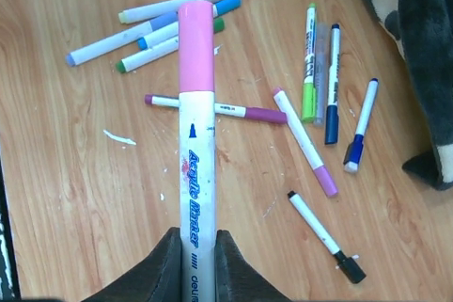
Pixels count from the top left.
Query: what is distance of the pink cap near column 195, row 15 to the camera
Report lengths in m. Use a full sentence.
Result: Along the camera's viewing axis, the pink cap near column 195, row 15 is 0.121 meters out.
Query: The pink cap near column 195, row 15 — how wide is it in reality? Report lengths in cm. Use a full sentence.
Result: In reality, the pink cap near column 195, row 15 is 1.1 centimeters wide.
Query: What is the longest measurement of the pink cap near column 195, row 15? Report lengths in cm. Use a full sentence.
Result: At its longest, the pink cap near column 195, row 15 measures roughly 3.0 centimeters.
